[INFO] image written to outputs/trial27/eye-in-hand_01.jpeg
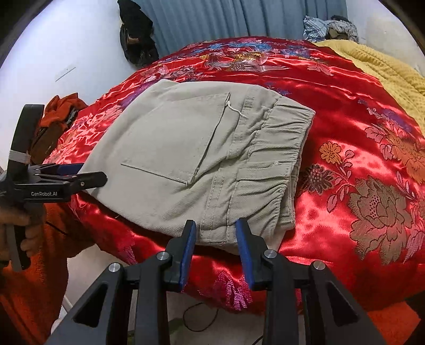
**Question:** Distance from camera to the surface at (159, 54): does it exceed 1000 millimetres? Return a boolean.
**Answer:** True

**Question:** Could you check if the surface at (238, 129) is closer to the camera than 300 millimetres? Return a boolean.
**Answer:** True

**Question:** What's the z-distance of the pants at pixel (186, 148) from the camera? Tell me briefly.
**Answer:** Depth: 164 millimetres.

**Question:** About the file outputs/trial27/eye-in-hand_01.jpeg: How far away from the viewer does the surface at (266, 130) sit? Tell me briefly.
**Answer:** Maybe 148 millimetres.

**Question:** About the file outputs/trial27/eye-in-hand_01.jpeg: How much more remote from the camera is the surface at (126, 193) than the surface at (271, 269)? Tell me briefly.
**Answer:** It's 91 millimetres farther away.

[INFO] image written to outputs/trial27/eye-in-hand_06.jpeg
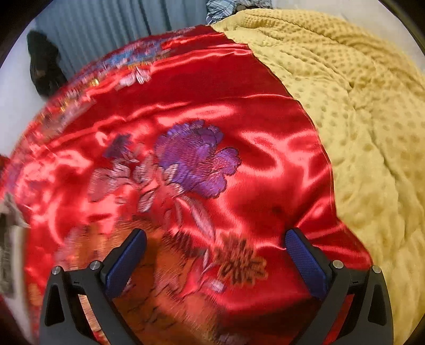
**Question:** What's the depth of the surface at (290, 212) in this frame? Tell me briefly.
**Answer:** I'd say 110 millimetres.

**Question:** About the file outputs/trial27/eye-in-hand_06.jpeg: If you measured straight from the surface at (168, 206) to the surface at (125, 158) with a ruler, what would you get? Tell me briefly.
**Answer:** Somewhere around 74 millimetres.

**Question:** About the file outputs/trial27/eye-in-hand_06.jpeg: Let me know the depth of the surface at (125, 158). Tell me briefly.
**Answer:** 145 millimetres or so.

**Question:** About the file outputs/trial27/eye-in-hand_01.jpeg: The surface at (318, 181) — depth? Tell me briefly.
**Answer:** Roughly 137 millimetres.

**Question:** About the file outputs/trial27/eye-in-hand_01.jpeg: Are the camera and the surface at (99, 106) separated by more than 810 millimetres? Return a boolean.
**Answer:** False

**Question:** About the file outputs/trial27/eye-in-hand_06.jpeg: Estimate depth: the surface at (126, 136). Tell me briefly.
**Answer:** The depth is 164 millimetres.

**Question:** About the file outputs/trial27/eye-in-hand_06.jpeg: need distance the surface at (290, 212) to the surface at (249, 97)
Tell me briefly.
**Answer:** 132 millimetres

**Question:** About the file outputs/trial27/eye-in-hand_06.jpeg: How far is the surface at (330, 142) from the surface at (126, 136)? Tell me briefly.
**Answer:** Just about 231 millimetres.

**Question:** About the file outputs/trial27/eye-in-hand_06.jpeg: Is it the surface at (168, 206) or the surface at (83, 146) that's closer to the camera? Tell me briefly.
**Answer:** The surface at (168, 206) sits closer.

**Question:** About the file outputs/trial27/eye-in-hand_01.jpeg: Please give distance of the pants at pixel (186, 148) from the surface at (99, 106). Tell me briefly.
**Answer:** They're about 617 millimetres apart.

